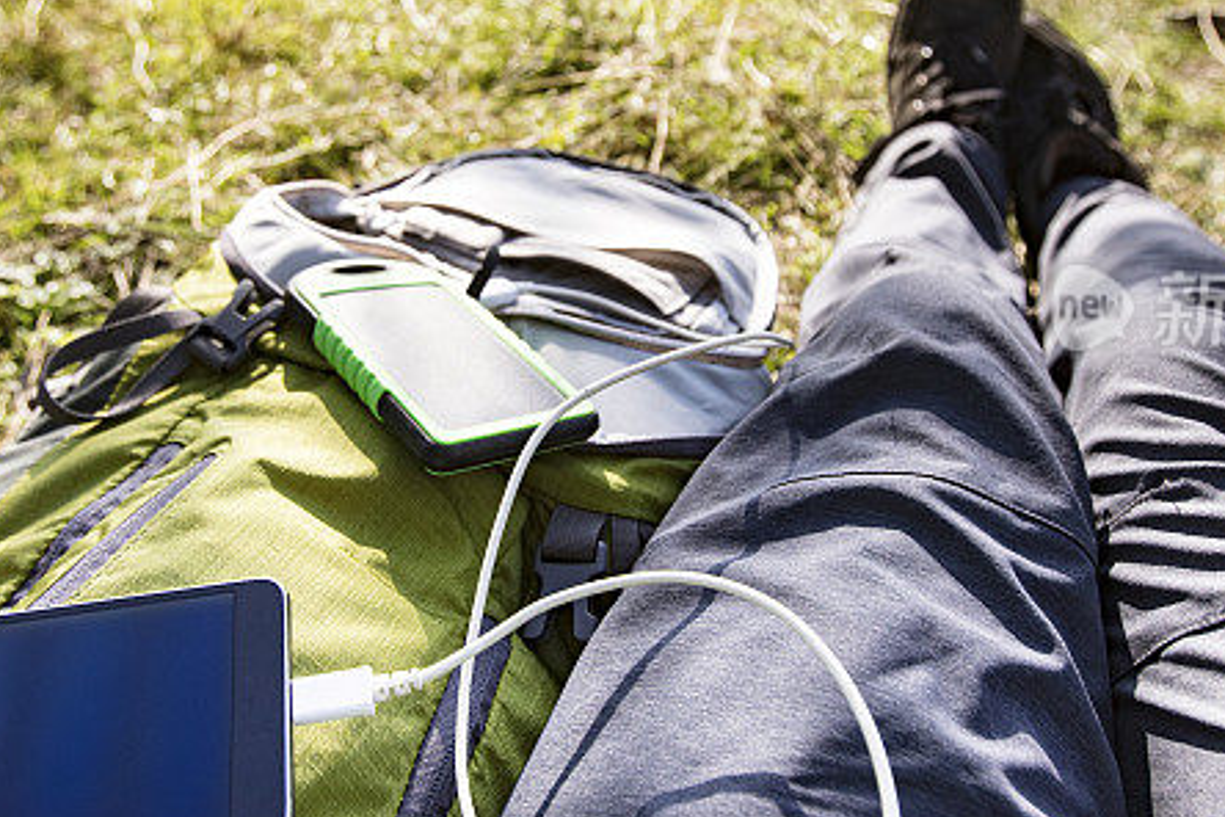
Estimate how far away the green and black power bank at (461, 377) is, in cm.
67.2
